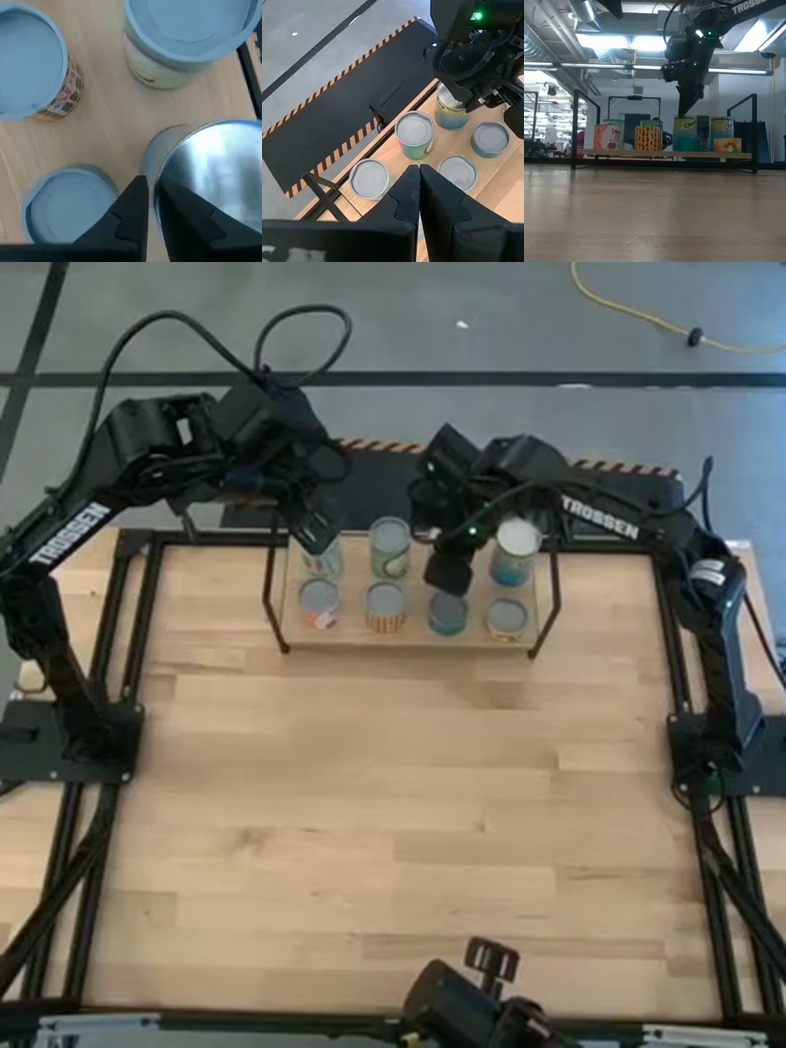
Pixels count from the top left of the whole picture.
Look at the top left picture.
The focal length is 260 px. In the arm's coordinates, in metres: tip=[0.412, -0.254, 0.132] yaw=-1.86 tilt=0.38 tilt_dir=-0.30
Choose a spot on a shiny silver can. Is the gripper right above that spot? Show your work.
Shiny silver can: pixel (233, 182)
Where the gripper would land: (139, 170)
Error right in the image ≈ 0.033 m
Error up in the image ≈ 0.002 m
Image right, in the arm's axes = (cos(yaw), sin(yaw)) = (cos(-1.86), sin(-1.86)) = (-0.285, -0.958)
Image up, in the arm's axes = (-sin(yaw), cos(yaw)) = (0.958, -0.285)
Move = error right × image right + error up × image up = 0.033 × (-0.285, -0.958) + 0.002 × (0.958, -0.285) = (-0.007, -0.032) m
Goal = tip + move = (0.412, -0.254) + (-0.007, -0.032) = (0.405, -0.286) m
Distance to move = √((-0.007)² + (-0.032)²) = 0.033 m
Lined up (within 0.02 m)? 0.033 ≥ 0.02, so no
